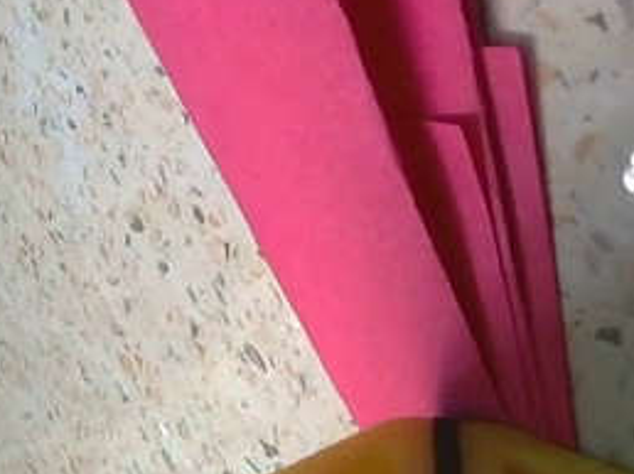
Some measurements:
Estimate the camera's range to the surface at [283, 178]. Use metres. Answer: 0.104 m from the camera.
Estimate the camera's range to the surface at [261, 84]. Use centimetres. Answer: I'd estimate 10.0 cm.
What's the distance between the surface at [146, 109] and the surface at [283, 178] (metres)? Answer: Around 0.034 m.
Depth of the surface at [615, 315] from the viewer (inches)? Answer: Somewhere near 2.9 in.
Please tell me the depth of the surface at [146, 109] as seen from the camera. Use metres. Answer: Roughly 0.130 m from the viewpoint.
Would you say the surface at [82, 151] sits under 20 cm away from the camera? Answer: Yes.
